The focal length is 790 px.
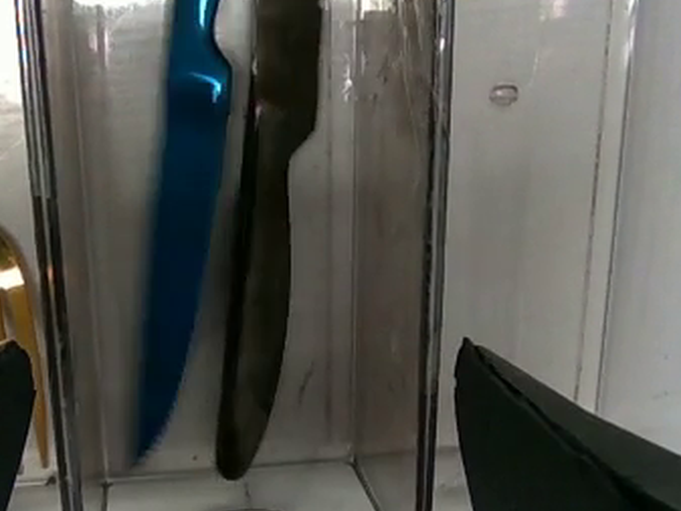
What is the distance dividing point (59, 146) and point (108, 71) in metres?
0.023

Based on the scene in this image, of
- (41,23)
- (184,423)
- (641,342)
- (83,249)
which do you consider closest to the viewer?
(41,23)

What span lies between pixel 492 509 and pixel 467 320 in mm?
119

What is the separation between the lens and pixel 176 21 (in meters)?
0.197

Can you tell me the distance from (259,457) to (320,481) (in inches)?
0.78

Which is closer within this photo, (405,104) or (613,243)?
(405,104)

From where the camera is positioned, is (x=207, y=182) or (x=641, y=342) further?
(x=641, y=342)

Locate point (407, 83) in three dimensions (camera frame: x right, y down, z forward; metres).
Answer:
(0.017, -0.044, 0.207)

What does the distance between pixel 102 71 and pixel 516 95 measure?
0.375ft

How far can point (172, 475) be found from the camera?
235mm

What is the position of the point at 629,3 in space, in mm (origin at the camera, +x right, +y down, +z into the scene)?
(80, -71, 229)

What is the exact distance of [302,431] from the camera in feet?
0.789

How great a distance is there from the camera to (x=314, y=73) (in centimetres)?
21.1

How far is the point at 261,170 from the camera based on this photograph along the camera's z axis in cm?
21.2

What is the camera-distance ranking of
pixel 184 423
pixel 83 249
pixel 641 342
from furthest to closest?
pixel 641 342 → pixel 184 423 → pixel 83 249

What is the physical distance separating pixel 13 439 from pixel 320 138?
0.118 m

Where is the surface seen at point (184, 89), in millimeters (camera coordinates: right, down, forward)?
(-40, -42, 200)

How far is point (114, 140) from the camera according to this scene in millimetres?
206

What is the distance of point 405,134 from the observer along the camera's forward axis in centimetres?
20.6

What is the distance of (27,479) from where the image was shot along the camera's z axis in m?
0.222

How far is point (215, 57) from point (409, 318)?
3.24 inches

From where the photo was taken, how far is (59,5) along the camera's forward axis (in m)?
0.195

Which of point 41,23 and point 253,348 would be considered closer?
point 41,23
